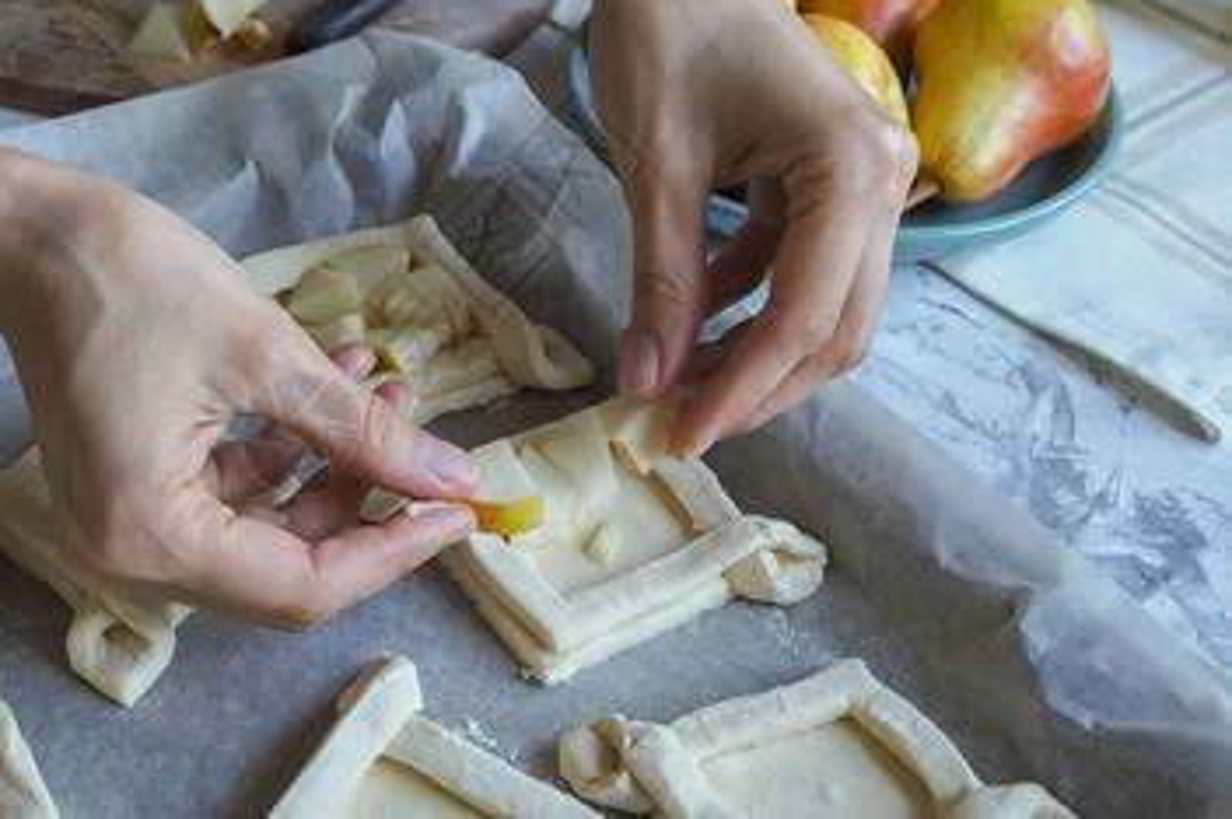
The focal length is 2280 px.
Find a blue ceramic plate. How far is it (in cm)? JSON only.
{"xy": [936, 218], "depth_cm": 87.0}
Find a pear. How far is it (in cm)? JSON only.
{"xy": [1006, 78], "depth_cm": 85.1}
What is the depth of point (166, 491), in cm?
64.3
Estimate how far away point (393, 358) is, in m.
0.832
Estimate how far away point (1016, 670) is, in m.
0.728
